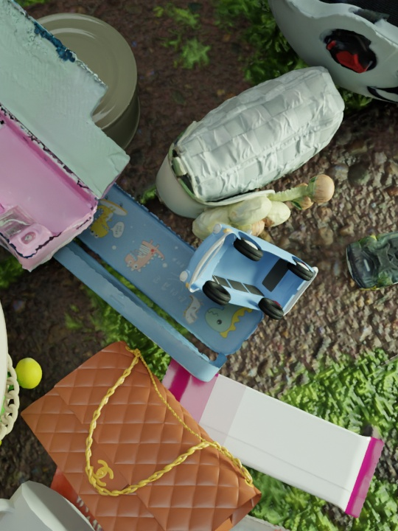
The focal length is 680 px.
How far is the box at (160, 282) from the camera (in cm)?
60.4
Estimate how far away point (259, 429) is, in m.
0.577
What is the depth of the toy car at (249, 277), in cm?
55.9
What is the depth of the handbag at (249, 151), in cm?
59.8
